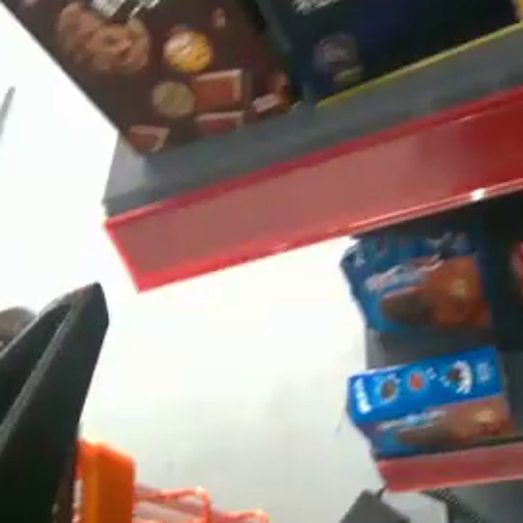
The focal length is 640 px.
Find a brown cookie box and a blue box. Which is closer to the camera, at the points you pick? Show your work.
Brown cookie box: at (171, 61), depth: about 24.1 cm
Blue box: at (429, 405), depth: about 49.2 cm
Depths: 24.1 < 49.2
Closer to the camera: brown cookie box
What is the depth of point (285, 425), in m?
1.210
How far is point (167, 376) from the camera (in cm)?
138.1
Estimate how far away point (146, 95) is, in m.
0.256
